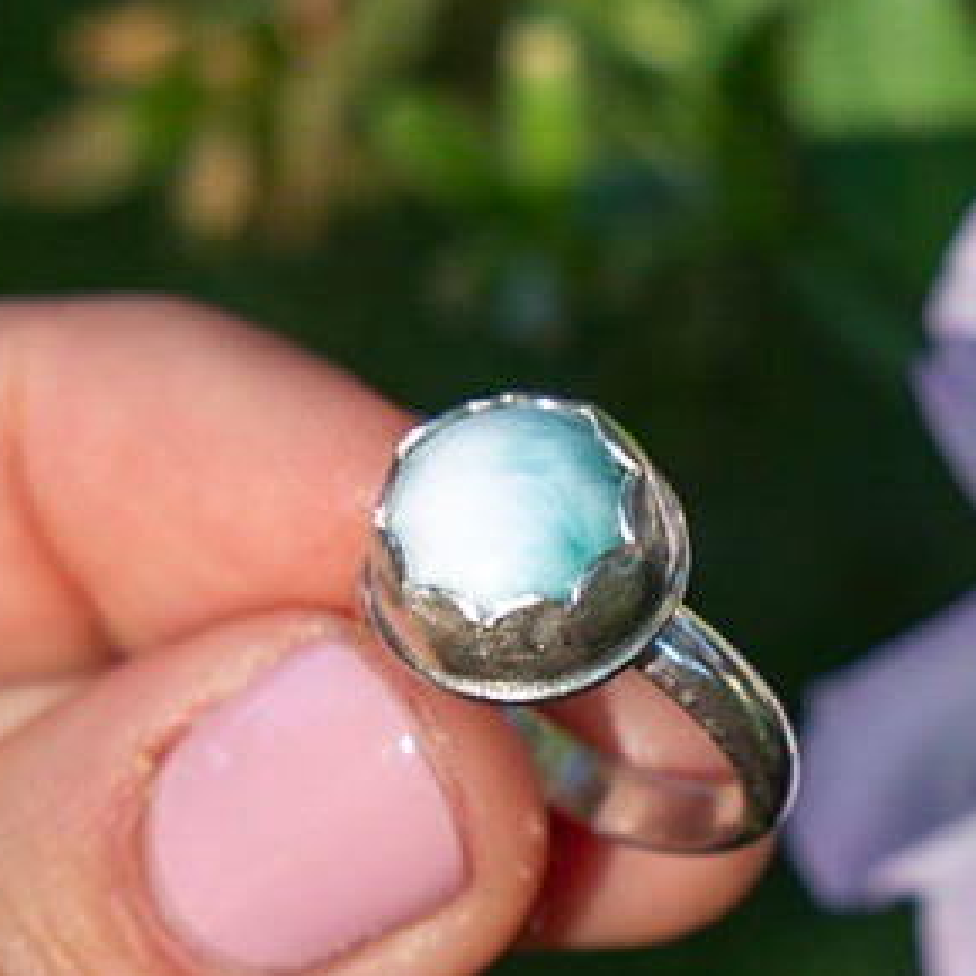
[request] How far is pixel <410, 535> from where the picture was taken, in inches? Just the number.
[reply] 9
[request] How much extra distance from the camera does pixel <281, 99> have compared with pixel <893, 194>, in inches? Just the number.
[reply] 2
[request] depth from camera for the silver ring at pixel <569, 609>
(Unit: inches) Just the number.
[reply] 8
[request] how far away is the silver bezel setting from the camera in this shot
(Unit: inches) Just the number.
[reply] 8
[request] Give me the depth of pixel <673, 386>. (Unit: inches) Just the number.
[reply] 12
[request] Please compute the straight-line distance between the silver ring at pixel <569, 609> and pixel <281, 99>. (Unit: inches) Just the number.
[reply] 4
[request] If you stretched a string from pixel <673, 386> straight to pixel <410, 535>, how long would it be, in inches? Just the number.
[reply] 3
